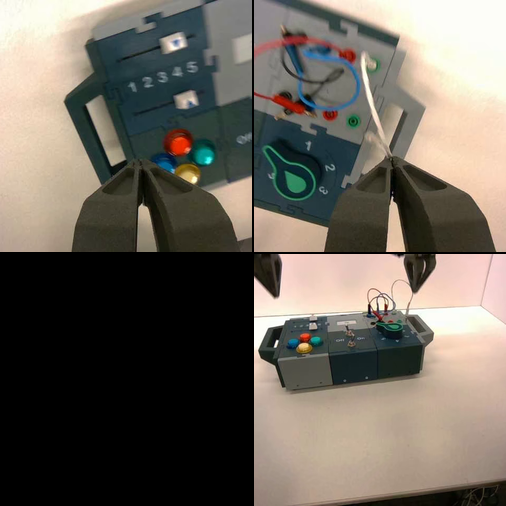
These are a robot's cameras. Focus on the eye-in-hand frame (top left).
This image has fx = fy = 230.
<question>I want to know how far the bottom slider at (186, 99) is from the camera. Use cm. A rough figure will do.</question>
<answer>23 centimeters.</answer>
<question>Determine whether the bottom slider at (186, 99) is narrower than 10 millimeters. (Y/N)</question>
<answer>N.</answer>
